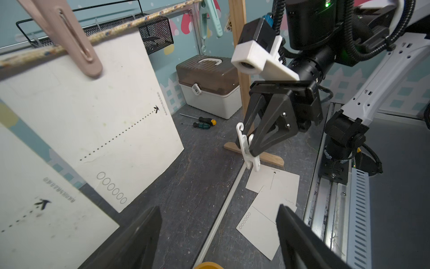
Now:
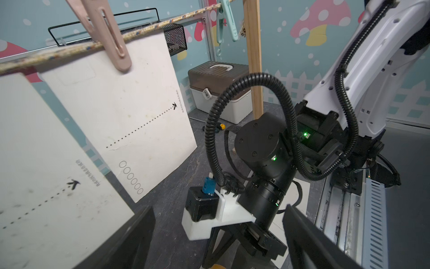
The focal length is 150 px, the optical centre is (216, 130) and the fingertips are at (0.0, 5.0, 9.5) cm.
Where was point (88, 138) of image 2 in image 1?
[57, 152]
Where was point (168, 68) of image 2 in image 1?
[147, 69]
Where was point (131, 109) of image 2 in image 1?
[107, 117]
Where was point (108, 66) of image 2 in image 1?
[74, 72]
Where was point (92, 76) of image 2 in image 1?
[56, 84]
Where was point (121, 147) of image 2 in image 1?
[98, 158]
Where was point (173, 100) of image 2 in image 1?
[155, 103]
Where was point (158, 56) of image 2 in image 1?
[134, 57]
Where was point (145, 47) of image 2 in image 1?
[117, 48]
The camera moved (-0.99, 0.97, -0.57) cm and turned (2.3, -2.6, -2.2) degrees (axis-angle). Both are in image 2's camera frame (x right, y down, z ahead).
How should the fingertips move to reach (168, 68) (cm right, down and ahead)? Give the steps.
In image 1: (147, 69)
Lens distortion: small
Corrected for the turn = (147, 69) rotated by (-2.3, 2.6, 2.2) degrees = (158, 75)
Disparity in x = 158 − 168 = -10 px
Pixels from centre = 158 − 216 = -58 px
Depth = (focal length × move right − pixels from centre × move ahead) / disparity = (150 × (-0.99) − (-58) × (-0.57)) / (-10) = (-148.5 − 33.06) / (-10) = -181.56 / (-10) = 18.2 cm
Right of the camera ≈ -5.8 cm
Down from the camera ≈ -7.0 cm
Offset = (right, down, depth) − fingertips = (-5.8, -7.0, 18.2) − (0.0, 5.0, 9.5) = (-5.8, -12.0, 8.7) cm
Would closing now pinch that exact spot? no
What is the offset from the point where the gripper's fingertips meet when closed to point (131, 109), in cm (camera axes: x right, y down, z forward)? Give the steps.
In image 1: (107, 117)
Lens distortion: small
Corrected for the turn = (107, 117) rotated by (-2.3, 2.6, 2.2) degrees = (118, 119)
Disparity in x = 118 − 131 = -13 px
Pixels from centre = 118 − 216 = -98 px
Depth = (focal length × move right − pixels from centre × move ahead) / disparity = (150 × (-0.99) − (-98) × (-0.57)) / (-13) = (-148.5 − 55.86) / (-13) = -204.36 / (-13) = 15.7 cm
Right of the camera ≈ -8.9 cm
Down from the camera ≈ -2.0 cm
Offset = (right, down, depth) − fingertips = (-8.9, -2.0, 15.7) − (0.0, 5.0, 9.5) = (-8.9, -7.0, 6.2) cm
Would closing now pinch that exact spot? no
